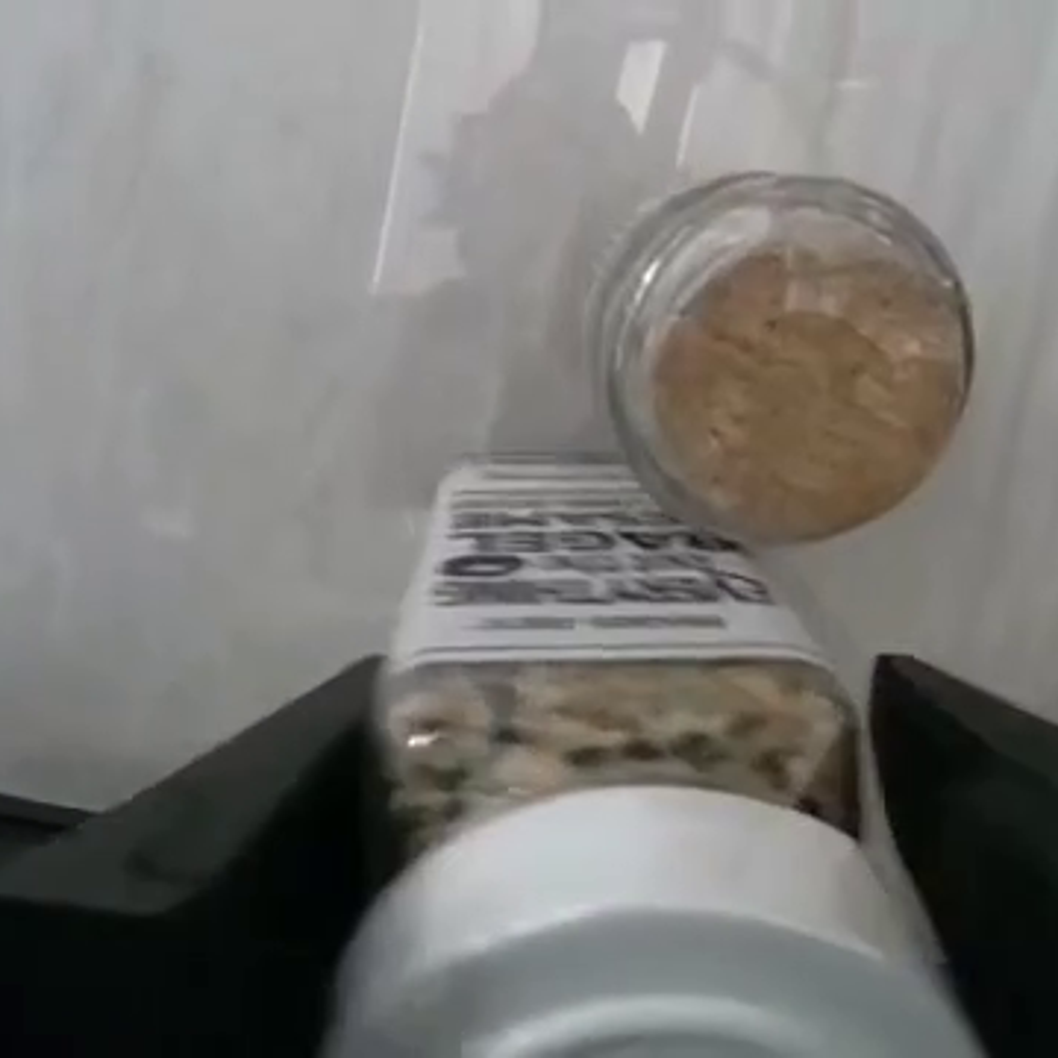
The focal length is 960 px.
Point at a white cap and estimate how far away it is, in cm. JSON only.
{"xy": [650, 921], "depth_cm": 5.9}
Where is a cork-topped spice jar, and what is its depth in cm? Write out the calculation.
Position in the image: (780, 333)
Endpoints: (609, 409), (965, 297)
Span in the image = √((965 - 609)² + (409 - 297)²) = 373 px
Actual span ≈ 3.9 cm
Distance from the camera = focal length · actual span / span in the image = 960 · 3.9 / 373 = 10.0 cm
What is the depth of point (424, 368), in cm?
15.5
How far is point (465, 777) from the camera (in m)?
0.07
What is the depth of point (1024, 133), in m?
0.15
